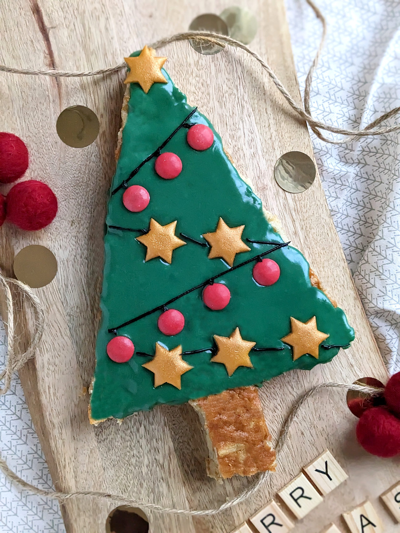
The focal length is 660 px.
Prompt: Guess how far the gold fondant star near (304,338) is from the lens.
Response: 0.401 m

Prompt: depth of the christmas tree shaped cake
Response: 0.403 m

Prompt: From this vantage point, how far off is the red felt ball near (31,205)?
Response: 0.402 m

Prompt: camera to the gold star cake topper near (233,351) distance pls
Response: 0.399 m

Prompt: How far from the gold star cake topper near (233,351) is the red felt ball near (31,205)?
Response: 0.151 m

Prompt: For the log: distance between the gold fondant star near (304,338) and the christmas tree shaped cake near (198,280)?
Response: 0.073 m

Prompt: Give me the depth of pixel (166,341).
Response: 0.400 m

